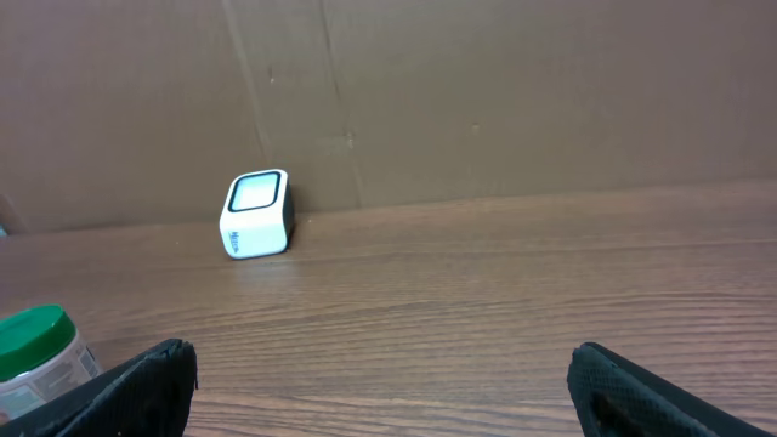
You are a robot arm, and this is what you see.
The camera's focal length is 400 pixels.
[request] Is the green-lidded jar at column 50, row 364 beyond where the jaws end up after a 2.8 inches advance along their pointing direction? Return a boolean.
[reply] true
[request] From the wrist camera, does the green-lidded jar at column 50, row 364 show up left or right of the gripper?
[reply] left
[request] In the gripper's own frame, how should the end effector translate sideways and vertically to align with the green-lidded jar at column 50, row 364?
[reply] 10.8 inches to the left / 6.7 inches down
